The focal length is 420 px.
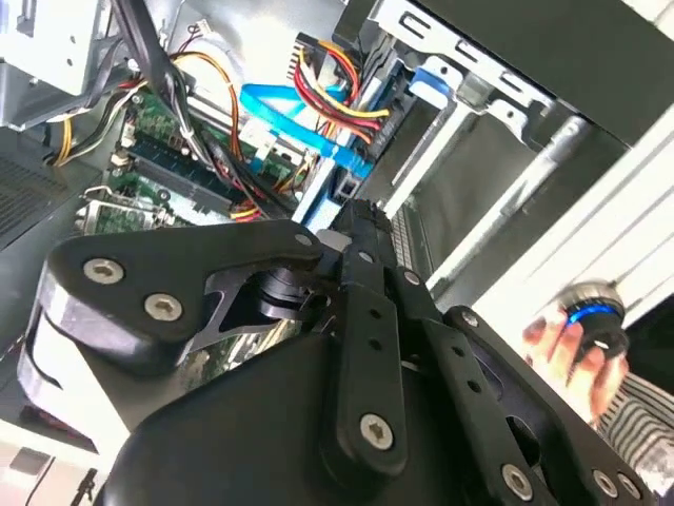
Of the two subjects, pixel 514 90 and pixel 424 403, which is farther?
pixel 514 90

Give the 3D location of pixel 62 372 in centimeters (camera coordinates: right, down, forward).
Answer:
(-4.5, 2.0, 6.9)

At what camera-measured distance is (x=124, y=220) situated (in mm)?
396

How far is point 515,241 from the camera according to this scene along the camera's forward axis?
0.200m

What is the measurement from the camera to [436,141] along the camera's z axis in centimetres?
19.5

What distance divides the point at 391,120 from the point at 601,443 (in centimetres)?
14.2

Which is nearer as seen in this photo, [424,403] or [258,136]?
[424,403]

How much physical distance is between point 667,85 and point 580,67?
3.5 cm

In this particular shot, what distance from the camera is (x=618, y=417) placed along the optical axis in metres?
0.653

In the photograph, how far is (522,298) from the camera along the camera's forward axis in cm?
43.8

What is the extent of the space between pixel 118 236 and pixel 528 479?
0.084 meters

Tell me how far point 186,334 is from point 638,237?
45.0 cm

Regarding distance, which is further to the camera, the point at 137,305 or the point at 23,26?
the point at 23,26

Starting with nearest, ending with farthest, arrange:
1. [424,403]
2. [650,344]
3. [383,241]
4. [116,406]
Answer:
[116,406] → [424,403] → [383,241] → [650,344]

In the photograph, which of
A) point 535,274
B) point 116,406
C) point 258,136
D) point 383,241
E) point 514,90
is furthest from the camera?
point 535,274

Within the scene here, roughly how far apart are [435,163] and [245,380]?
1.048 ft

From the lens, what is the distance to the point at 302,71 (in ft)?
0.642

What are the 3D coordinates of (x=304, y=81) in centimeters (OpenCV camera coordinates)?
(-1.4, -8.0, 19.6)

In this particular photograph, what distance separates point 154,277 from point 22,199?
0.314m

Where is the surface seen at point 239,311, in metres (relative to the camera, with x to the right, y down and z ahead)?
(-0.024, 0.015, 0.105)

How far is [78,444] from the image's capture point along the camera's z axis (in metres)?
0.332

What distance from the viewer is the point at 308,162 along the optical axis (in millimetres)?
319

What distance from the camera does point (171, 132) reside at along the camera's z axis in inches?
13.57
